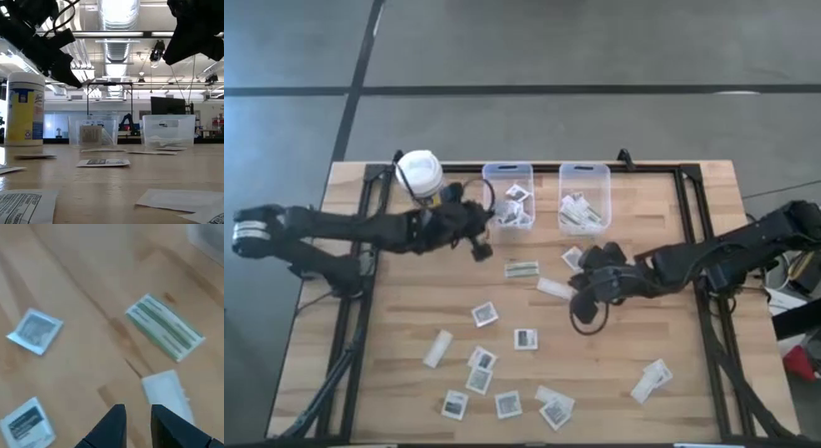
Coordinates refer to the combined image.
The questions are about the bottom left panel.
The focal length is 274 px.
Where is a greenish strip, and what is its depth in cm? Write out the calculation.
Location: (164, 325)
Endpoints: (152, 339), (174, 313)
Apparent size = √((174 − 152)² + (339 − 313)²) = 34 px
Actual size ≈ 3.8 cm
Distance from the camera = focal length × actual size ÷ apparent size = 274 × 3.8 ÷ 34 = 30.6 cm
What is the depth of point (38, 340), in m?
0.328
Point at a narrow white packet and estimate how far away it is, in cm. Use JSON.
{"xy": [168, 394], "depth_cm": 27.0}
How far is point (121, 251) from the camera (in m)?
0.357
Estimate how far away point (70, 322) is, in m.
0.330
